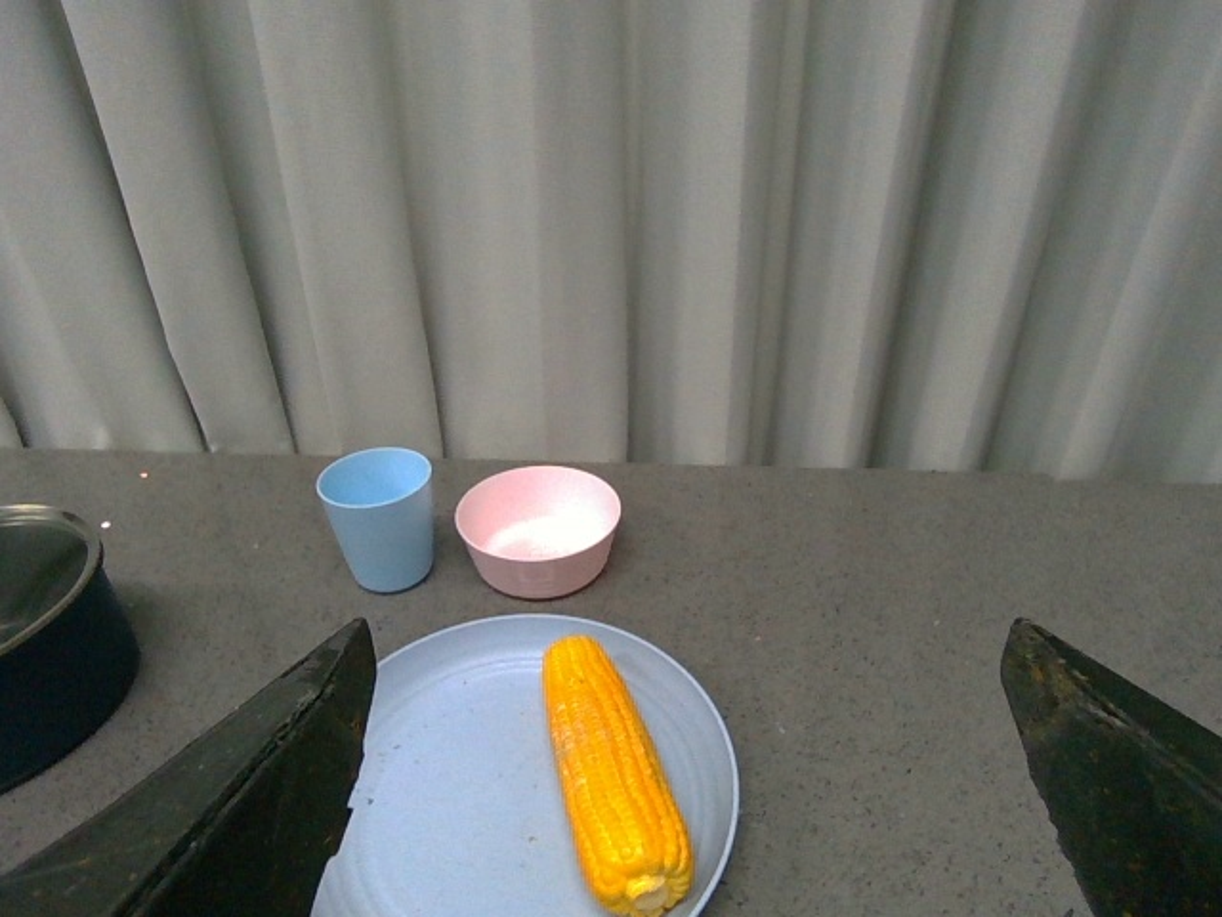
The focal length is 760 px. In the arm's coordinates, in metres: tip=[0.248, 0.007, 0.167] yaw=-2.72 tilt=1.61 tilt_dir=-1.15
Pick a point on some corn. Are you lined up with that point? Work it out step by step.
Corn: at (615, 774)
Spot straight below the gripper: below the picture
Gap right in the picture: about -0.013 m
Gap up in the picture: about 0.170 m
Picture right, in the arm's axes = (cos(yaw), sin(yaw)) = (cos(-2.72), sin(-2.72)) = (-0.912, -0.409)
Picture up, in the arm's axes = (-sin(yaw), cos(yaw)) = (0.409, -0.912)
Move = gap right * picture right + gap up * picture up = -0.013 * (-0.912, -0.409) + 0.170 * (0.409, -0.912) = (0.081, -0.150) m
Target = tip + move = (0.248, 0.007) + (0.081, -0.150) = (0.329, -0.143) m
Distance to move = sqrt(0.081^2 + (-0.150)^2) = 0.170 m
Lined up (within 0.02 m)? 0.170 >= 0.02, so no
